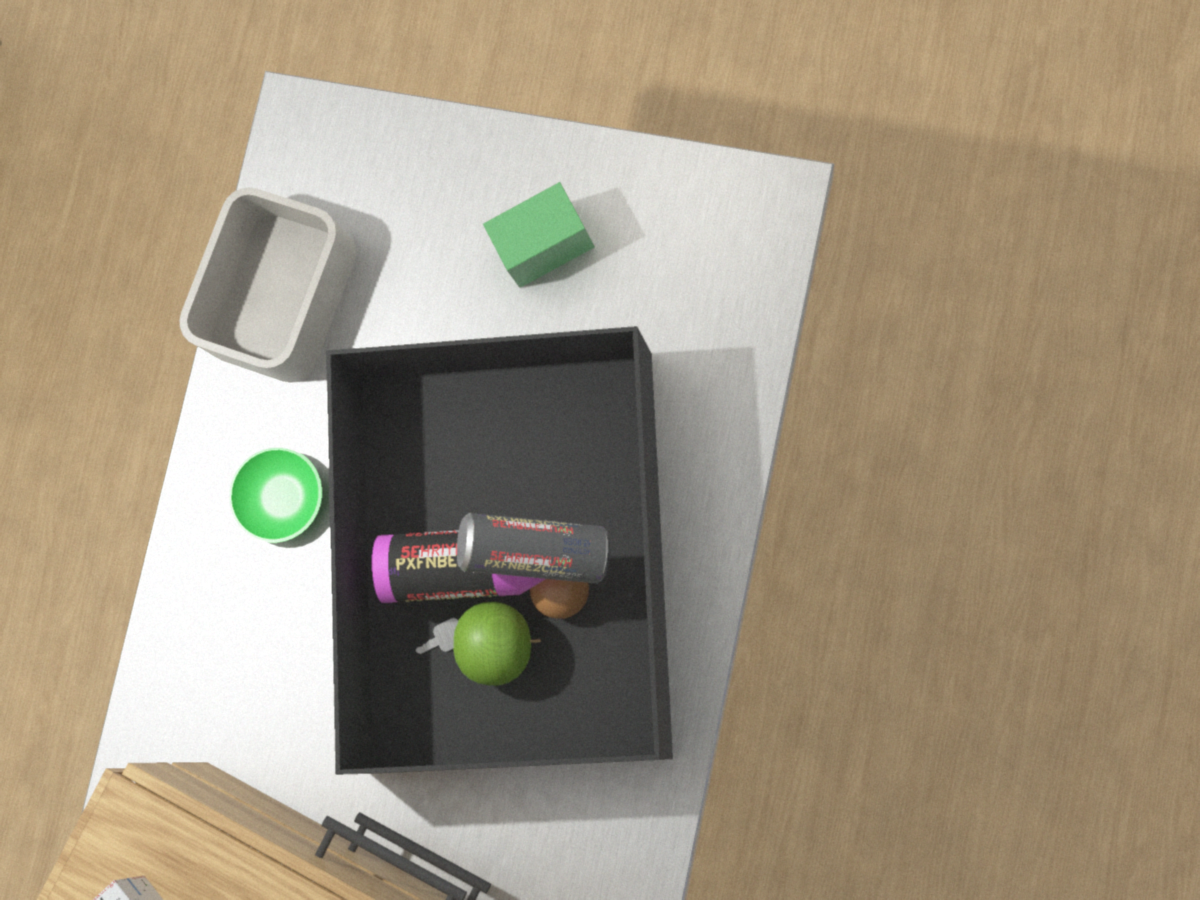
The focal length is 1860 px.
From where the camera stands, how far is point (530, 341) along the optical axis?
1.76 metres

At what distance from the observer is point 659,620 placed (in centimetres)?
175.6

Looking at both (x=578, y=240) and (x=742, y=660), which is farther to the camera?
(x=742, y=660)

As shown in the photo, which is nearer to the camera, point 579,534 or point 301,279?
point 579,534

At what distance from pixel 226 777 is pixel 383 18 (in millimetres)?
1477

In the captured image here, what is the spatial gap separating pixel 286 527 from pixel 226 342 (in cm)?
20.6

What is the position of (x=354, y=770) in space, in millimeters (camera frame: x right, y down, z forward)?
(-225, 294, 1711)

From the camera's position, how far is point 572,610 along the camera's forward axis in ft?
5.86

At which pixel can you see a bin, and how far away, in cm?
[268,285], 192.4 cm

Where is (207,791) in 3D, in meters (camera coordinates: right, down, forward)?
(-0.357, 0.311, 1.697)

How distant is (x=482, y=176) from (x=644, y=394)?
318 mm

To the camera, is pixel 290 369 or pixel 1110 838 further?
pixel 1110 838

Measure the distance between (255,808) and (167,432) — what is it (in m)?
1.22

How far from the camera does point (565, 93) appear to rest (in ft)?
9.34

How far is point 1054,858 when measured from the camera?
2566mm

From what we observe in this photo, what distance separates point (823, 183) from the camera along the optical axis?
1.86 m

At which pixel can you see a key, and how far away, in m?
(441, 637), 1.835 m

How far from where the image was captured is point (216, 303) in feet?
6.27

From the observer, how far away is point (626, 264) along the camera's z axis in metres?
1.88
